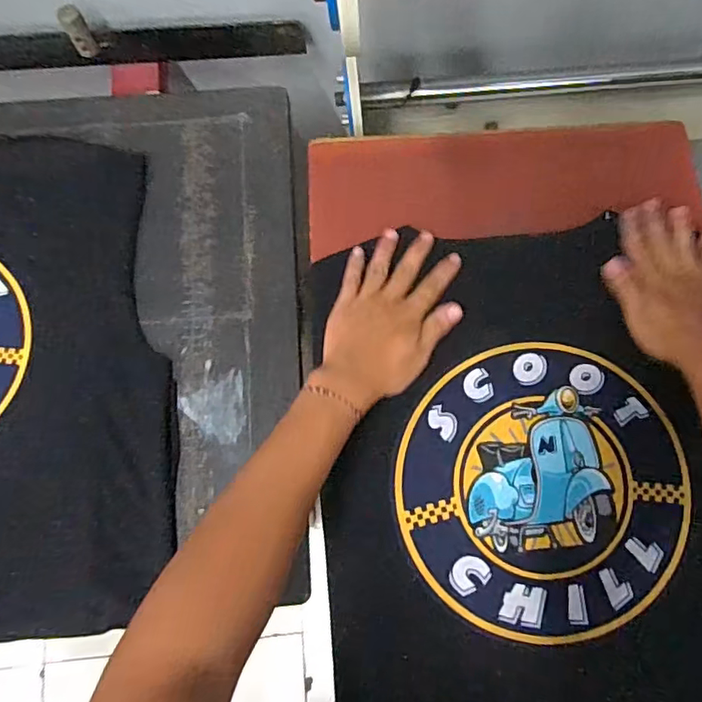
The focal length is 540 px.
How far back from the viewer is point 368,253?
1.730 ft

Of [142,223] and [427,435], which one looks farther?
[142,223]

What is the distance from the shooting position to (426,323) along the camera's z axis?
48.6 centimetres

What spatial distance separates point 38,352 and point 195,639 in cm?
44.3

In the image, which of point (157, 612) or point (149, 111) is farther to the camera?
point (149, 111)

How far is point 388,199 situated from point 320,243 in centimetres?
8.6

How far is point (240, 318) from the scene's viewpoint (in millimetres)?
624

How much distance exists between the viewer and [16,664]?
5.270 feet

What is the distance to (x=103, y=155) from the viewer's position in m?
0.692

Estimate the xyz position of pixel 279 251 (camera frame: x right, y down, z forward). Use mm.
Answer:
(-77, -113, 637)

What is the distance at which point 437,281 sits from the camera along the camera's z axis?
510 mm

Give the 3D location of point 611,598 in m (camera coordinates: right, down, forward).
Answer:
(0.229, 0.216, 0.437)

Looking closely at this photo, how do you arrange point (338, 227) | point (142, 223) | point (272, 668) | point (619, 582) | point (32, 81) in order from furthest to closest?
1. point (272, 668)
2. point (32, 81)
3. point (142, 223)
4. point (338, 227)
5. point (619, 582)

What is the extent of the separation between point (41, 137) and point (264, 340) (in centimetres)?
38.8

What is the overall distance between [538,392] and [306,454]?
230mm

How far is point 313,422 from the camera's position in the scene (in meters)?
0.413

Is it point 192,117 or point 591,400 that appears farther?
point 192,117

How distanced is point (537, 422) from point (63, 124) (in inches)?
26.39

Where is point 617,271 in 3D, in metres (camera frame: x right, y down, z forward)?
(0.251, -0.074, 0.481)

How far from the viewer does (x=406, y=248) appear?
1.718 feet

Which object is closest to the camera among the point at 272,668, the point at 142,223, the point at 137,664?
the point at 137,664

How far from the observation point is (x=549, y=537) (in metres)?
0.453

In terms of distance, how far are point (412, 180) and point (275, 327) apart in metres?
0.217
